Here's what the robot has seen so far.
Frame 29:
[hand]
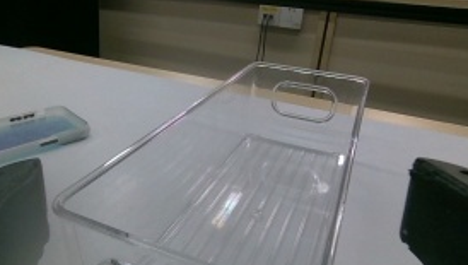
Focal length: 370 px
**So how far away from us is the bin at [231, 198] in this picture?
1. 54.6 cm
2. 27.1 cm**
2

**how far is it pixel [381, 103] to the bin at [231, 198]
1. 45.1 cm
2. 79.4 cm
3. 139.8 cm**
3

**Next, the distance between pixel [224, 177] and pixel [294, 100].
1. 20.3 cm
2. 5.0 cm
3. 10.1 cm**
3

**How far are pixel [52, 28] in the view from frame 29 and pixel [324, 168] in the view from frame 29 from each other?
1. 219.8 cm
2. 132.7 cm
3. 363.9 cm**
2

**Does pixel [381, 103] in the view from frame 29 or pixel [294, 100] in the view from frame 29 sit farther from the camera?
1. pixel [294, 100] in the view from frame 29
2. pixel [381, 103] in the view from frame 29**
2

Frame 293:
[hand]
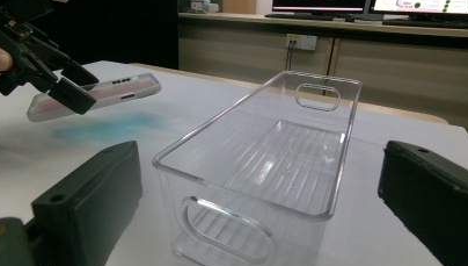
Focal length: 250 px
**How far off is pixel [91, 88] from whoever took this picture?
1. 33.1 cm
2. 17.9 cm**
1

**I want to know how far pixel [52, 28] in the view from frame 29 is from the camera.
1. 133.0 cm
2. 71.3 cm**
1

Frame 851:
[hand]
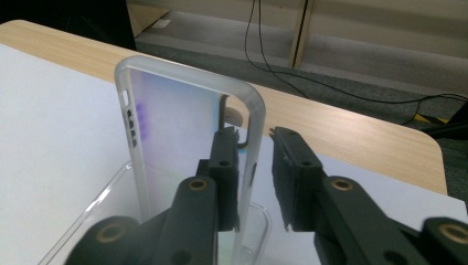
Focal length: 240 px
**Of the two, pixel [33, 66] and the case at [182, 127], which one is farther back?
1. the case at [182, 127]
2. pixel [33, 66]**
2

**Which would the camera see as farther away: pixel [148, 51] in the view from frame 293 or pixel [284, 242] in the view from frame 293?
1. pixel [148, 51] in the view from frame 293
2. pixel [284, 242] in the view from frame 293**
1

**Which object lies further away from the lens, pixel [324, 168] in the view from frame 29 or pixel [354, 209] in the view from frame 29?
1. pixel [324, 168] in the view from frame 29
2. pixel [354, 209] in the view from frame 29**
1

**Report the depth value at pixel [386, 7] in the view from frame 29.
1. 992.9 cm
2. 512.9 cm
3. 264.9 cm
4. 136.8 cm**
4

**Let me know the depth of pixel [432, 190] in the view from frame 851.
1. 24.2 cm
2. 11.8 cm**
1

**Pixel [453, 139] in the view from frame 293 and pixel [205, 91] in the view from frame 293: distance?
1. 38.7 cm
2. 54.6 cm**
1

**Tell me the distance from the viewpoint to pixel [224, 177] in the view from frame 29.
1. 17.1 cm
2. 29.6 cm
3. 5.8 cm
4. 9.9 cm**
2

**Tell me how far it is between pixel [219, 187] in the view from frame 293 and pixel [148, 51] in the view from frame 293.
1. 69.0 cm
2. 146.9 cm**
2

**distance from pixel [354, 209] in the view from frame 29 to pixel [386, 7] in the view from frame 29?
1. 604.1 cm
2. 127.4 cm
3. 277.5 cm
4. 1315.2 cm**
2

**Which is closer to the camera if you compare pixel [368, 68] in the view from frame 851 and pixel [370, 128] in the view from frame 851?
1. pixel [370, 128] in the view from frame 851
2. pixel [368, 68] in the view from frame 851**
1

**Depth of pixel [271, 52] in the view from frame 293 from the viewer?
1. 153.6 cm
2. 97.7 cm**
1

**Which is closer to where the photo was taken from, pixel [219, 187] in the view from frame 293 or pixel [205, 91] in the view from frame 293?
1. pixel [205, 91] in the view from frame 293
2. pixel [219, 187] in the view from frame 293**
2

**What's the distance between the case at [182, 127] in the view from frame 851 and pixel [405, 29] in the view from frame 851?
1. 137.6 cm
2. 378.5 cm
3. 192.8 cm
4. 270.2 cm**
1

